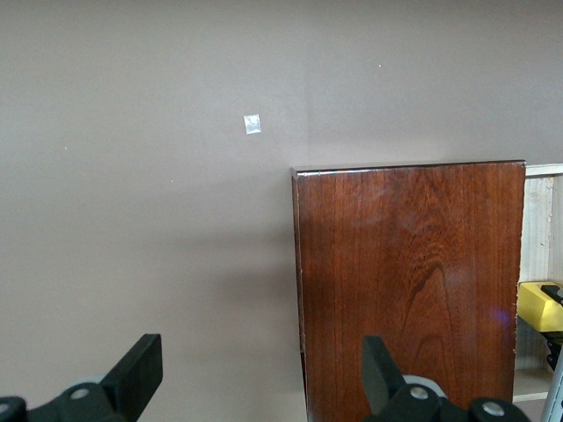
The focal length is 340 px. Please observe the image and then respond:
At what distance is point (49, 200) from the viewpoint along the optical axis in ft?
1.89

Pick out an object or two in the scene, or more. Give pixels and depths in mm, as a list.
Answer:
- block [541, 304]: 456 mm

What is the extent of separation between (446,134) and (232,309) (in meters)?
0.48

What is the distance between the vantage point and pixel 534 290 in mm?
475

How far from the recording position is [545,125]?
0.58 m

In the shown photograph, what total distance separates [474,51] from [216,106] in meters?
0.43

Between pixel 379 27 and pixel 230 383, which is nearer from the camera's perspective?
pixel 379 27

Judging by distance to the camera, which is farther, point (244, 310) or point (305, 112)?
point (244, 310)

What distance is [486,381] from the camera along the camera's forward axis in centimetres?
41.7

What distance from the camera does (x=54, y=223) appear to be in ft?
1.91

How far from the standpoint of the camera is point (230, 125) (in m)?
0.56

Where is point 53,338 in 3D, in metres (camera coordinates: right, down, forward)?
(-0.418, 0.225, 0.612)

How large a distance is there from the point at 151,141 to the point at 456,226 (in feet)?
1.55

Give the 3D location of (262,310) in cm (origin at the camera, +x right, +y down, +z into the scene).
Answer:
(-3.9, 17.3, 61.4)

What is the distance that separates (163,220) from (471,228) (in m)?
0.47

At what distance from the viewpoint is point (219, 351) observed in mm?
624

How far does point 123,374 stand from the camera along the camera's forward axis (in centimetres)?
11.8

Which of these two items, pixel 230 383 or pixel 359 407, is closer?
pixel 359 407
